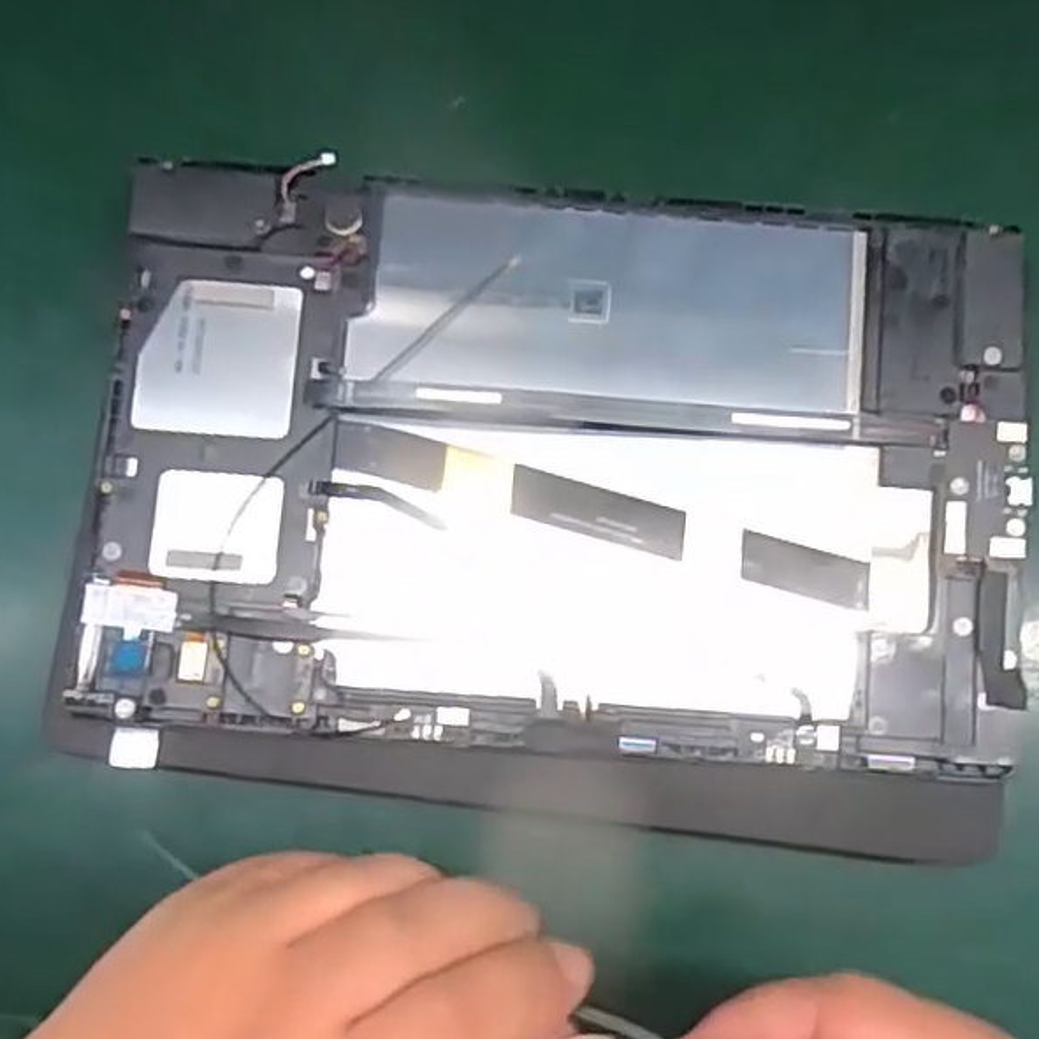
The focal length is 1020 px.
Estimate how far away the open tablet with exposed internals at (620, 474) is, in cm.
26.8
